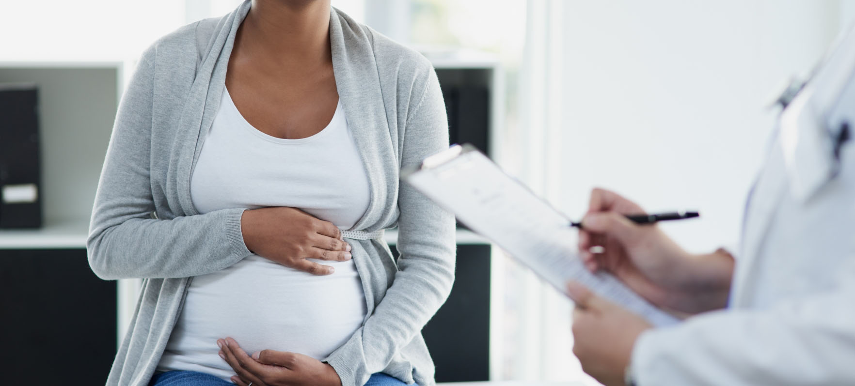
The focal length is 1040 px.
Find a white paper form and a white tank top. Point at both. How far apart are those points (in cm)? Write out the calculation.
White paper form: pixel (521, 227), depth ≈ 102.8 cm
White tank top: pixel (260, 279), depth ≈ 128.2 cm
Offset in the image plane ≈ 30.7 cm
Depth offset = 128.2 - 102.8 = 25.4 cm
Total distance = √(offset in the image plane² + depth offset²) = √(30.7² + 25.4²) = 39.8 cm
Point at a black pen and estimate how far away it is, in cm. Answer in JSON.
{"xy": [652, 218], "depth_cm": 105.3}
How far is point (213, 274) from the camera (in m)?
1.293
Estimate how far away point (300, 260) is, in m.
1.267
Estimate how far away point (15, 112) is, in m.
1.742
